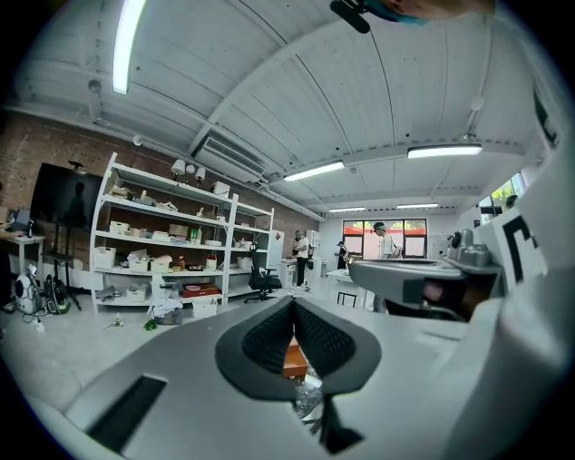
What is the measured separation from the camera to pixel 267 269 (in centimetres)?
271.1

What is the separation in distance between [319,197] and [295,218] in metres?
1.10

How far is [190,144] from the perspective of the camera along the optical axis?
6.241 ft

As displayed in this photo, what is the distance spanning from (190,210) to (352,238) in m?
5.34

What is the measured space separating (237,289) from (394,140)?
3854 mm

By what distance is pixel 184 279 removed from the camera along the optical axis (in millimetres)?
2064

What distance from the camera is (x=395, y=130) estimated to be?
1.39m

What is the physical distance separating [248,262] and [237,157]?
2010 millimetres

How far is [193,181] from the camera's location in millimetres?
2202

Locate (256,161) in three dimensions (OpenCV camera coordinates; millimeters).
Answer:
(-663, -1461, 2675)

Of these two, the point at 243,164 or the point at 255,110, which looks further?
the point at 243,164

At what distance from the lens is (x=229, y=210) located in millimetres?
2837

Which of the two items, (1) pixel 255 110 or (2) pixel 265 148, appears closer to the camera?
(1) pixel 255 110

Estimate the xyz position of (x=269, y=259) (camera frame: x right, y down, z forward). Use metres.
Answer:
(-0.402, 0.661, 3.053)

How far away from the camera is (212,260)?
2117 mm

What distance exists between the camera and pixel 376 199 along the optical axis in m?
3.30

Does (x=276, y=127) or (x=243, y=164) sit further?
(x=243, y=164)
